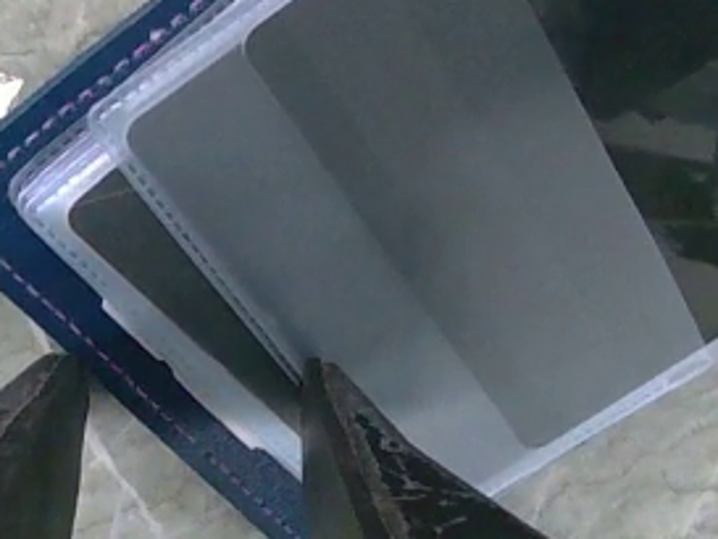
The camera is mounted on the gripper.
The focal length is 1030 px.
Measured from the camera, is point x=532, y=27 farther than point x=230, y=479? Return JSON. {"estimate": false}
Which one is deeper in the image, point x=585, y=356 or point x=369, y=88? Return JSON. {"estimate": "point x=585, y=356"}
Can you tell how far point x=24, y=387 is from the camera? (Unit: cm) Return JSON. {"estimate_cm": 12.3}
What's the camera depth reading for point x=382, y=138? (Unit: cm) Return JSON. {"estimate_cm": 13.9}
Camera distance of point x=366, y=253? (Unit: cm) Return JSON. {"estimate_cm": 14.6}
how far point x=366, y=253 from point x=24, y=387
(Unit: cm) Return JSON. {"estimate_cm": 5.1}
